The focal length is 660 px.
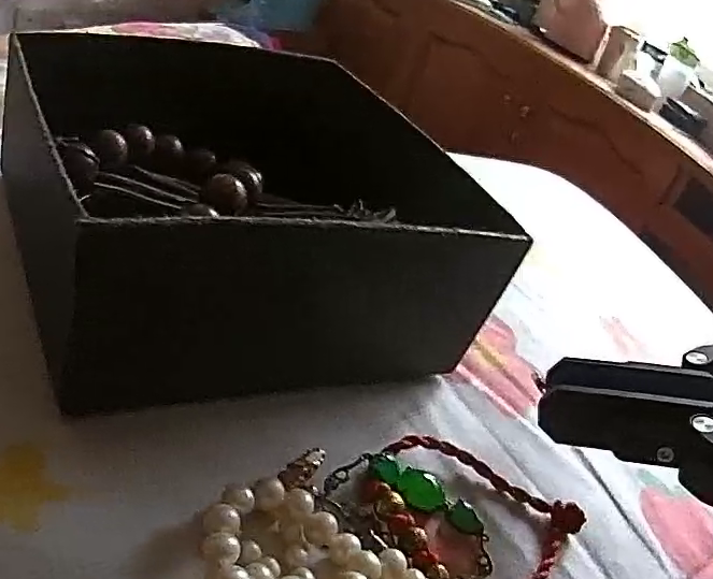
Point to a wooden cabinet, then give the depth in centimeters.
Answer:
(575,96), 137.7 centimeters

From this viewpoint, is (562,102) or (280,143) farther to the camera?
(562,102)

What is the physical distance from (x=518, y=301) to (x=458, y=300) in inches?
4.15

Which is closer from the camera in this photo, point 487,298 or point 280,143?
point 487,298

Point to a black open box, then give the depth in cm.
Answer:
(283, 275), 14.9 cm

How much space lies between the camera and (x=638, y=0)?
1734mm

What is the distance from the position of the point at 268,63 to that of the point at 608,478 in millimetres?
195

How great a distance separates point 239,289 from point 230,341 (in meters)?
0.02

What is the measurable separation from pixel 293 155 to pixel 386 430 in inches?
5.04

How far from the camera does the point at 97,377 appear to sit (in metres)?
0.14

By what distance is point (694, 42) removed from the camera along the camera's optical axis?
163.5 cm

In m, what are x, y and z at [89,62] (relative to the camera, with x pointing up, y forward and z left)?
(0.083, 0.209, 0.086)

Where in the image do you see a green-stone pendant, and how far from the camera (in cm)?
[412,502], 16.5 cm

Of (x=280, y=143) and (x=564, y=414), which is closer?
(x=564, y=414)

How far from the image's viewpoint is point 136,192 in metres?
0.19

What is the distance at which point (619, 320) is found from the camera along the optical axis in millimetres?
321

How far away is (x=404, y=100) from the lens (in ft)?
5.66

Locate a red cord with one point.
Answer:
[510, 567]

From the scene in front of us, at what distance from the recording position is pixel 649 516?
20.9 centimetres

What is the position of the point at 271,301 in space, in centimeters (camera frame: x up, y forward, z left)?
(-0.3, 15.3, 2.0)

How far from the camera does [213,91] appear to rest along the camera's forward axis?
0.790 feet
